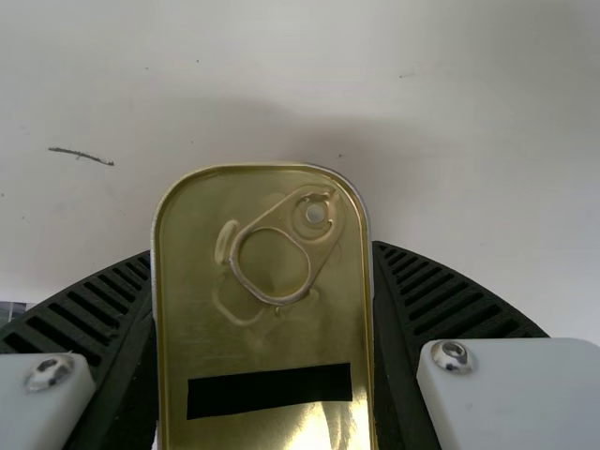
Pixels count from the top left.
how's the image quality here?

a bit soft and grainy

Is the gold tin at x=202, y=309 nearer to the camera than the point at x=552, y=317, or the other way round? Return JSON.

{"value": "gold tin at x=202, y=309"}

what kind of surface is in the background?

it's a plain white surface with a few dark marks and specks.

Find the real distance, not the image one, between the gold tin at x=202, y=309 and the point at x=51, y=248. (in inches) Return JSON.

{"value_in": 2.9}

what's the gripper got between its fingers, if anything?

a gold tin with a pull tab

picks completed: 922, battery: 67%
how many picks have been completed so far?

922 picks have been completed so far.

